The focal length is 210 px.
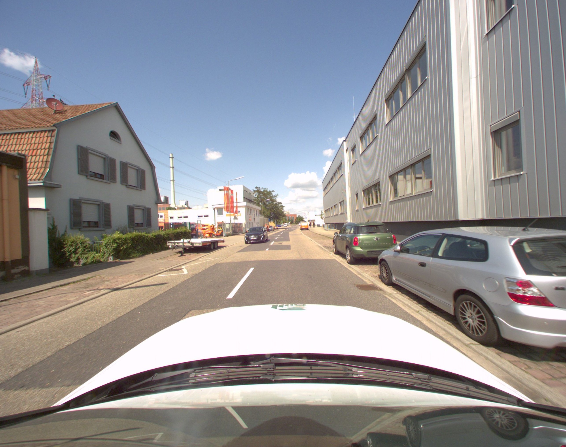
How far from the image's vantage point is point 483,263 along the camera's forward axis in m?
2.65

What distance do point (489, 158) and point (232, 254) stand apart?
11502mm

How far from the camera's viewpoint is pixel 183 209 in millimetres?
43269

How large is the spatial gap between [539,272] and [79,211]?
17452 mm

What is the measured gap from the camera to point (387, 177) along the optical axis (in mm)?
13732

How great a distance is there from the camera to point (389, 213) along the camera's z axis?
13736mm

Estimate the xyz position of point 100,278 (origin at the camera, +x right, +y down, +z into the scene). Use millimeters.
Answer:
(-6164, 1826, 7324)

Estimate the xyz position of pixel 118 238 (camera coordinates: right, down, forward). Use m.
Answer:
(-8.54, 0.80, 11.25)

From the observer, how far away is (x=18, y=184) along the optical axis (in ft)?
24.1

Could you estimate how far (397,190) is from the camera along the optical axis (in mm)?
12590

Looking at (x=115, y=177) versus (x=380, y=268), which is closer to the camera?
(x=380, y=268)

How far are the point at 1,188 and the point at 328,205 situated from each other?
130 ft

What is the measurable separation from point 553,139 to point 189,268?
38.0 feet

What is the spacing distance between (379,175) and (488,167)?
818cm

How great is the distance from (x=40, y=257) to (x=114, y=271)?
2333mm

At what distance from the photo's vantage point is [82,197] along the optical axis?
12546 mm

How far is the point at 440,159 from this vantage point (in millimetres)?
8527

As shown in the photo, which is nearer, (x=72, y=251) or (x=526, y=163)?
(x=526, y=163)

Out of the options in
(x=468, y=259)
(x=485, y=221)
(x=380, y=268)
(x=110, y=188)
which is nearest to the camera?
(x=468, y=259)

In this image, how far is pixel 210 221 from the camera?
43.8 meters

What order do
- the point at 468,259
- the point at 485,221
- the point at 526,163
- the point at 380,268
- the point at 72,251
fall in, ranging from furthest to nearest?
the point at 72,251, the point at 485,221, the point at 526,163, the point at 380,268, the point at 468,259

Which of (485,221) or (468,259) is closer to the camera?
(468,259)

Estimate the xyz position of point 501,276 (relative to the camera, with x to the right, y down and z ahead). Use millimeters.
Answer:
(2537, 611, 2449)
